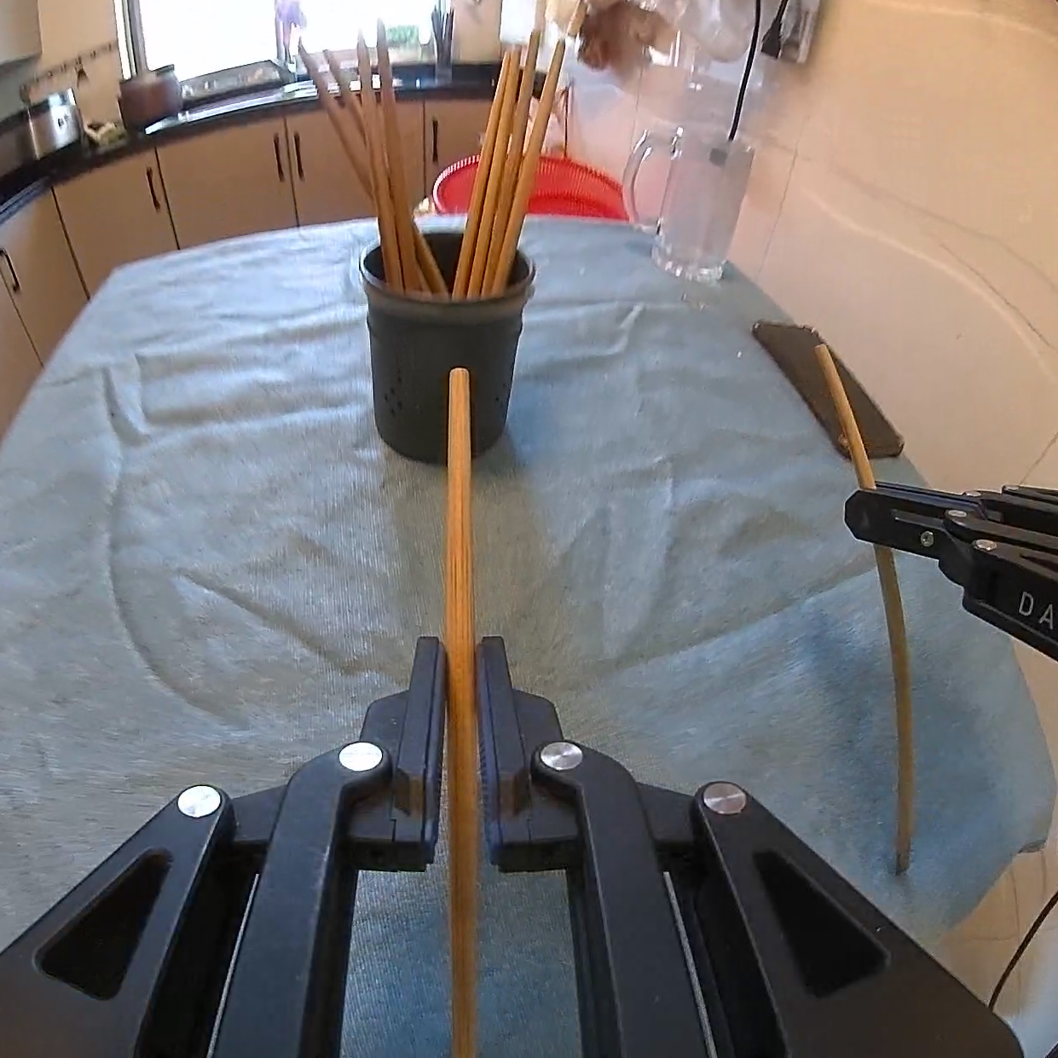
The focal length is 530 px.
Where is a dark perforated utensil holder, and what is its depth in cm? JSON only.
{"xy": [420, 340], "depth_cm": 21.8}
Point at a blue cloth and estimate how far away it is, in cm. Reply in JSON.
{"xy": [198, 563], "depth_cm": 23.4}
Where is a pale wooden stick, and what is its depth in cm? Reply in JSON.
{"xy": [458, 582], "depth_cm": 12.9}
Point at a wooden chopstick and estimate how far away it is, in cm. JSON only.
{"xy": [534, 147], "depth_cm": 20.8}
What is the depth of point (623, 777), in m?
0.073
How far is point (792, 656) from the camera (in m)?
0.212
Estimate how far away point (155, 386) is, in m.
0.318
